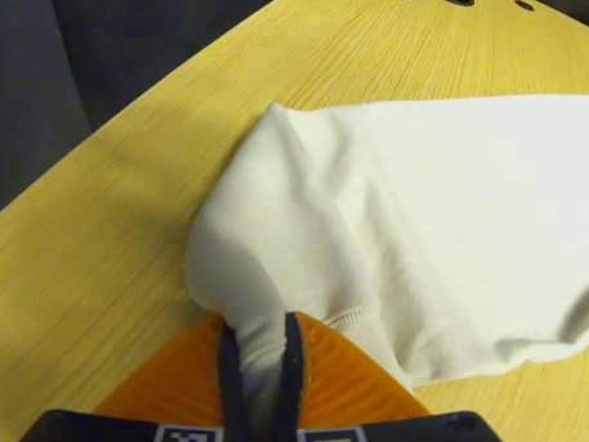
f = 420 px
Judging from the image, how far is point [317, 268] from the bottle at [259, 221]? No bottle in view
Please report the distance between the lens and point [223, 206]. Around 18.1 cm
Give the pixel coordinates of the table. [63, 272]
